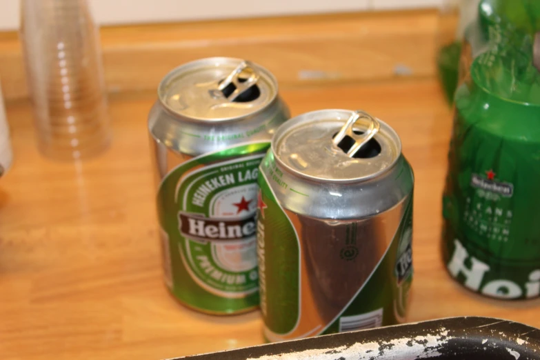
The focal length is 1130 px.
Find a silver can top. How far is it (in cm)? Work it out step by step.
Position in the image: (336, 145)
Edges: (272, 144), (400, 148)
Apparent size = sqrt((400 - 272)**2 + (148 - 144)**2) = 128 px
Real size ~ 5.5 cm
Depth = focal length * real size / apparent size = 1130 * 5.5 / 128 = 48.6 cm
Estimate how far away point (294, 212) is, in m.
0.464
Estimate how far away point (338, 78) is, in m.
0.713
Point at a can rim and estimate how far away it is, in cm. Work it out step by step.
Position in the image: (321, 116)
Edges: (273, 136), (401, 152)
Apparent size = sqrt((401 - 273)**2 + (152 - 136)**2) = 129 px
Real size ~ 5.6 cm
Depth = focal length * real size / apparent size = 1130 * 5.6 / 129 = 49.1 cm
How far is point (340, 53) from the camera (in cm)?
70.3
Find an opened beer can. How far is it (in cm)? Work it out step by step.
Position in the image: (212, 177)
Edges: (208, 312), (218, 57)
Apparent size = sqrt((218 - 208)**2 + (312 - 57)**2) = 255 px
Real size ~ 11.5 cm
Depth = focal length * real size / apparent size = 1130 * 11.5 / 255 = 51.0 cm
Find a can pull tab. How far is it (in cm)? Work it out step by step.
Position in the image: (356, 136)
Edges: (336, 145), (373, 117)
Apparent size = sqrt((373 - 336)**2 + (145 - 117)**2) = 46 px
Real size ~ 2.0 cm
Depth = focal length * real size / apparent size = 1130 * 2.0 / 46 = 49.1 cm
